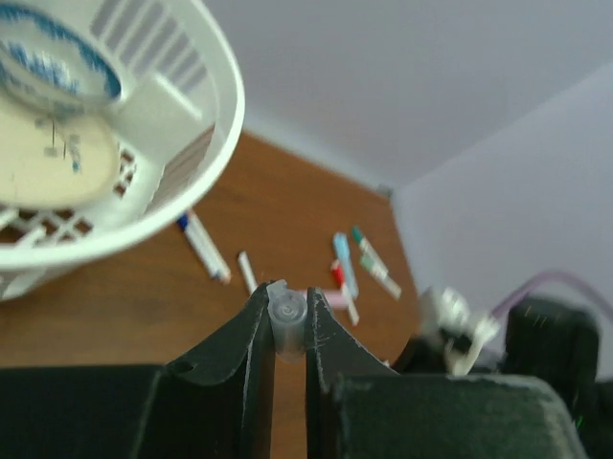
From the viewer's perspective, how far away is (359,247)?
0.745 m

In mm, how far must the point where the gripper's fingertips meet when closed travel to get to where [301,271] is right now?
441

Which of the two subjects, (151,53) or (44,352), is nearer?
(44,352)

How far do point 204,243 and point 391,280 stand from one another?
1.446 feet

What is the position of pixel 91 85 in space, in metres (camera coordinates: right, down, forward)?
(-0.240, -0.160, 0.401)

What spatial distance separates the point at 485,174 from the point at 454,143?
9.9 centimetres

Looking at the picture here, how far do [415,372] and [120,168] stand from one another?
0.387 meters

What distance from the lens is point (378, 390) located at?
0.108 feet

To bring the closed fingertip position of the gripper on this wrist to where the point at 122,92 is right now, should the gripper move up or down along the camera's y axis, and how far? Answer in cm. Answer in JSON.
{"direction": "up", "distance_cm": 17.4}

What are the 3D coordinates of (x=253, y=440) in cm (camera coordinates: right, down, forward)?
(-1.3, 4.7, 8.4)

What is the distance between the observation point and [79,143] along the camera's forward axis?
38.0 centimetres

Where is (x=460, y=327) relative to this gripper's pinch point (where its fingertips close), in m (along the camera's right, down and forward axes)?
(0.122, 0.049, 0.137)

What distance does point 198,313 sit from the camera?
0.429m

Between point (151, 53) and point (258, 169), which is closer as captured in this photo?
point (151, 53)

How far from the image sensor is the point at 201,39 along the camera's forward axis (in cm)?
41.7

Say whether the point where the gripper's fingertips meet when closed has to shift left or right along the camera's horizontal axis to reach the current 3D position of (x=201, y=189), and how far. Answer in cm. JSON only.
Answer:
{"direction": "left", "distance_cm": 8.0}

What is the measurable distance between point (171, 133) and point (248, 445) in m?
0.410

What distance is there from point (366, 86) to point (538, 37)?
302 millimetres

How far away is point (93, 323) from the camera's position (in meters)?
0.346

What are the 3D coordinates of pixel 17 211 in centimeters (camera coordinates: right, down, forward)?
(-26.7, -1.9, 33.4)

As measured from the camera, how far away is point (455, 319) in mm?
290

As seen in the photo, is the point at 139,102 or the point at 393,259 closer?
the point at 139,102

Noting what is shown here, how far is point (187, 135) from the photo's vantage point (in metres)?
0.421

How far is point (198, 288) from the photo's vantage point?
443 millimetres

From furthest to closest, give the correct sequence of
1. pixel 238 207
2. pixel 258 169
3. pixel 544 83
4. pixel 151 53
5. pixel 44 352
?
pixel 544 83, pixel 258 169, pixel 238 207, pixel 151 53, pixel 44 352

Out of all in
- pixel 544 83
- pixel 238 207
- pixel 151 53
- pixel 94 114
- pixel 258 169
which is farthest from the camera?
pixel 544 83

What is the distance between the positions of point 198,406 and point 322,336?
5.0 centimetres
